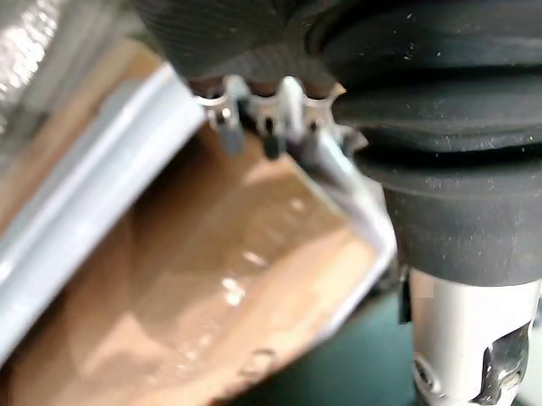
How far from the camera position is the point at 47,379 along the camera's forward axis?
0.146 m

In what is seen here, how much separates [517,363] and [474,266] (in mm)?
41

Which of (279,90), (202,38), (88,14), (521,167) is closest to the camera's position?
(521,167)

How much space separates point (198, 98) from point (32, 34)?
48.1cm

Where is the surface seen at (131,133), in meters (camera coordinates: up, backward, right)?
(0.033, -0.111, -0.063)

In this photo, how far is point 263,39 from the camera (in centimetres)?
6.5

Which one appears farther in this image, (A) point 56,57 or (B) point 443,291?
(A) point 56,57

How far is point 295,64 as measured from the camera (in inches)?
3.02

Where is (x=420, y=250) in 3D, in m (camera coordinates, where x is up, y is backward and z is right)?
(-0.010, -0.067, 0.037)

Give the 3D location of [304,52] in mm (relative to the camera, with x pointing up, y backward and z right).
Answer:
(41, -67, 7)

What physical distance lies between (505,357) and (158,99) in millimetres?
152

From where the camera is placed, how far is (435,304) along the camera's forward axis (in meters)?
0.071

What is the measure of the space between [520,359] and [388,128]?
0.078 meters

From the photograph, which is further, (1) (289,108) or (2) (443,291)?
(1) (289,108)

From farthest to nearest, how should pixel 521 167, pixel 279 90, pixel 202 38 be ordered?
pixel 279 90 > pixel 202 38 > pixel 521 167

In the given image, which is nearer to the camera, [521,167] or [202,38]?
[521,167]

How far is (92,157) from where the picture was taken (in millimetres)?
109

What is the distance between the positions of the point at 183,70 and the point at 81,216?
78 millimetres

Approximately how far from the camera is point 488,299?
0.063m

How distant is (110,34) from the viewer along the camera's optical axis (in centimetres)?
42.6

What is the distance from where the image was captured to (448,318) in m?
0.070

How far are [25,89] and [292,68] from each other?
0.540 m

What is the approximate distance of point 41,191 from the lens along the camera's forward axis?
112 millimetres
